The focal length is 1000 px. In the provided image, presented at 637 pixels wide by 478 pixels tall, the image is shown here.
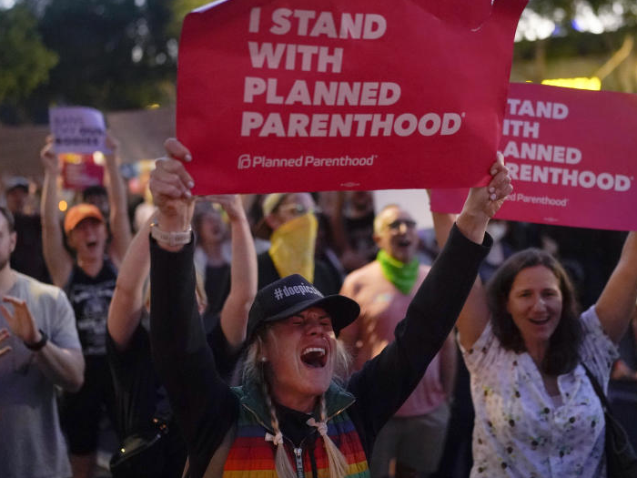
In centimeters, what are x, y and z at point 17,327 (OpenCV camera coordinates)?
(-126, 37, 420)

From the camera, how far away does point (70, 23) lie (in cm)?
5520

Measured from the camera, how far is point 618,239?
27.1ft

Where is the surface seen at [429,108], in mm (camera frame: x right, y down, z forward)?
(332, -388, 2982)

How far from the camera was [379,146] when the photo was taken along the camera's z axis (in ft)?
9.74

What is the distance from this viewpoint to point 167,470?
3.94 metres

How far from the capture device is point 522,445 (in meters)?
3.78

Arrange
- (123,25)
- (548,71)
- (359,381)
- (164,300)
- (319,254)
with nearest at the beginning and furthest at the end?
1. (164,300)
2. (359,381)
3. (319,254)
4. (548,71)
5. (123,25)

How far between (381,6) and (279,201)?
3.98m

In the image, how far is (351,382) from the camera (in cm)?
315

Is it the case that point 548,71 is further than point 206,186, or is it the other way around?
point 548,71

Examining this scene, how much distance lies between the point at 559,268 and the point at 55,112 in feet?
19.9

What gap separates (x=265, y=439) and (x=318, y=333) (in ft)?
1.18

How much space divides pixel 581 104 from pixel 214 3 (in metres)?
2.05

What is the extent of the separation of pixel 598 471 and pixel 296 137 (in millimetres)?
1864

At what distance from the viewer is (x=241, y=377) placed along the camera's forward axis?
3173 mm

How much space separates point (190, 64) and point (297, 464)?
3.69ft

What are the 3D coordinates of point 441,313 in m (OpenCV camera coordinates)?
(0.36, 0.22, 2.95)

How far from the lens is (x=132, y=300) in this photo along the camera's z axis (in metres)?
3.89

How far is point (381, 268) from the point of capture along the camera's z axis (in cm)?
626

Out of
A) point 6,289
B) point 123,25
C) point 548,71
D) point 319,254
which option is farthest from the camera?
point 123,25

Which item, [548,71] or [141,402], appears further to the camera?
[548,71]

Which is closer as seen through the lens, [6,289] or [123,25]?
[6,289]
